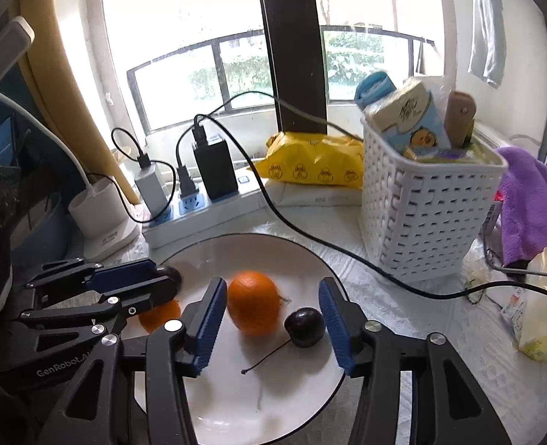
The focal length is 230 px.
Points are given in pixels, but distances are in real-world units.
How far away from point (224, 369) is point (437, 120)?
226 mm

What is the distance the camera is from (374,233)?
18.1 centimetres

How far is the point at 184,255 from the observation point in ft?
0.659

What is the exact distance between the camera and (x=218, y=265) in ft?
0.670

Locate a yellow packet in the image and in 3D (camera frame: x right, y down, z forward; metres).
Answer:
(313,162), at (0.043, -0.065, 0.237)

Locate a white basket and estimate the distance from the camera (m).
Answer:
(423, 210), 0.120 m

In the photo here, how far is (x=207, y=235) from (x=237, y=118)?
1.519m

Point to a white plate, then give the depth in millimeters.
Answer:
(257,406), 113 millimeters

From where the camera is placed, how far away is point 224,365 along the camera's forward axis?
139mm

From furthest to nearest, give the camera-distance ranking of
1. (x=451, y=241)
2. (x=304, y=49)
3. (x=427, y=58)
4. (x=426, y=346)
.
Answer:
(x=427, y=58) > (x=304, y=49) > (x=451, y=241) > (x=426, y=346)

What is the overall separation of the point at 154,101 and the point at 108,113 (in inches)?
16.42

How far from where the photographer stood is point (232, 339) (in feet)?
0.505

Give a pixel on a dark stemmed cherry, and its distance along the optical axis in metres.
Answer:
(305,326), 0.135 metres

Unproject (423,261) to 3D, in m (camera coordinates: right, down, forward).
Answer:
(0.121, 0.031, 0.152)

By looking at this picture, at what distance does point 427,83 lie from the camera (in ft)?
0.384

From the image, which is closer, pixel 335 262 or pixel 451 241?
pixel 451 241

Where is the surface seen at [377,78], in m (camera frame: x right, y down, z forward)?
(0.080, -0.111, 0.136)

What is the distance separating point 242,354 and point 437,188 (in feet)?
0.558

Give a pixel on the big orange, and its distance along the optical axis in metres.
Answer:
(253,302), 0.142 metres

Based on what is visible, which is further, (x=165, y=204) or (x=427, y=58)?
(x=427, y=58)

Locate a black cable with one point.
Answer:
(349,254)

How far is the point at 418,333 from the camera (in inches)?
5.27

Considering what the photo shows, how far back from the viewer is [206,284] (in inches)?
7.74
